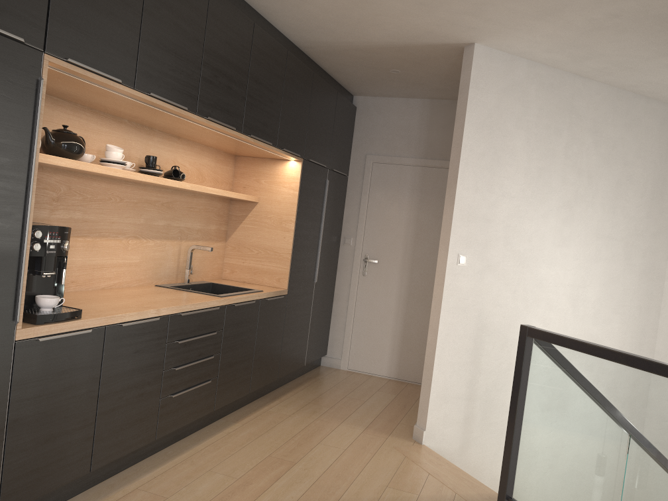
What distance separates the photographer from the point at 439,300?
395 centimetres

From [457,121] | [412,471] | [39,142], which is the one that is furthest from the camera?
[457,121]

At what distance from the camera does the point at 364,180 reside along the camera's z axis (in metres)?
5.75

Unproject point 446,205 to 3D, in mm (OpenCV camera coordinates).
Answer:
(764, -307, 3978)

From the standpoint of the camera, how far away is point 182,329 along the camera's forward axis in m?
3.32

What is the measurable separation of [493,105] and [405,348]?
8.40 ft

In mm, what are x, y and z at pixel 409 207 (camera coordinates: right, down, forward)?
(719, -415, 5619)

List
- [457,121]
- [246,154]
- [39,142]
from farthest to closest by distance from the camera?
1. [246,154]
2. [457,121]
3. [39,142]

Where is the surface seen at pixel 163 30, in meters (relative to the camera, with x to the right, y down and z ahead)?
(-0.82, -1.06, 2.83)

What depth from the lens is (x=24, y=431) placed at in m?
2.33

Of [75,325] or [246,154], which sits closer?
[75,325]

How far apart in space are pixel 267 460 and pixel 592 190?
3070 millimetres

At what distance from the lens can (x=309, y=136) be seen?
472 cm

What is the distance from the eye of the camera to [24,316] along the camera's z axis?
7.77ft

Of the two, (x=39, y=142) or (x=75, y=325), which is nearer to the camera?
(x=39, y=142)

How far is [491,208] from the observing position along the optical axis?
4.05 metres

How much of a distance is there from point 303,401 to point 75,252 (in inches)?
84.9

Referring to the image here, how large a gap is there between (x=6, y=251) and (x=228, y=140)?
2003 millimetres

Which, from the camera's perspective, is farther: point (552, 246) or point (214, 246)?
point (214, 246)

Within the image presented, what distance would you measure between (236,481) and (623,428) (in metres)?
1.89

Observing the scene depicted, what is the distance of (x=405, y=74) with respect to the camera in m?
4.82

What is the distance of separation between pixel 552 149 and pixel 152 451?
10.9 ft

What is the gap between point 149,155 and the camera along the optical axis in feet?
11.6
